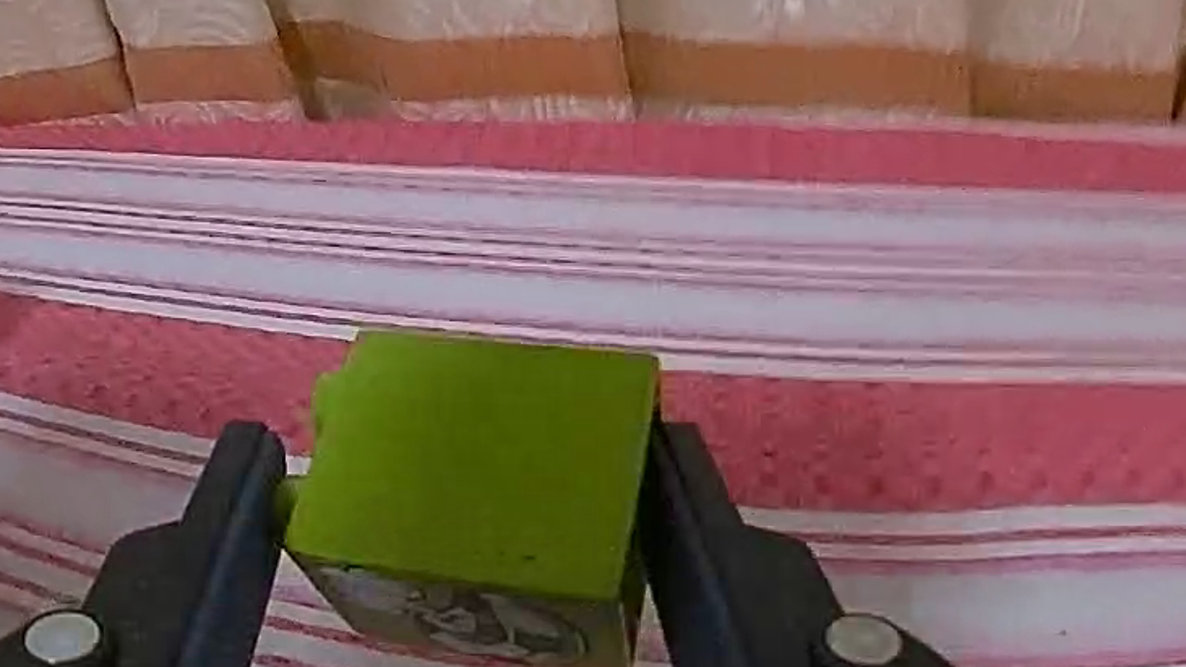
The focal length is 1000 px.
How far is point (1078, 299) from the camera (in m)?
0.27
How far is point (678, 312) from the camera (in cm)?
29.8
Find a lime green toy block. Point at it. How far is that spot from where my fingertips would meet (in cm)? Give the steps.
Where the fingertips would meet: at (463, 466), depth ≈ 12.9 cm
Lime green toy block: at (464, 510), depth ≈ 10.2 cm
Ahead = object depth − fingertip depth = 10.2 − 12.9 = -2.7 cm
Right of the fingertips ≈ 0.0 cm
Down from the fingertips ≈ -0.3 cm
Distance = √(ahead² + right² + down²) = √((-2.7)² + 0.0² + (-0.3)²) = 2.7 cm
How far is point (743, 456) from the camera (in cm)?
23.6
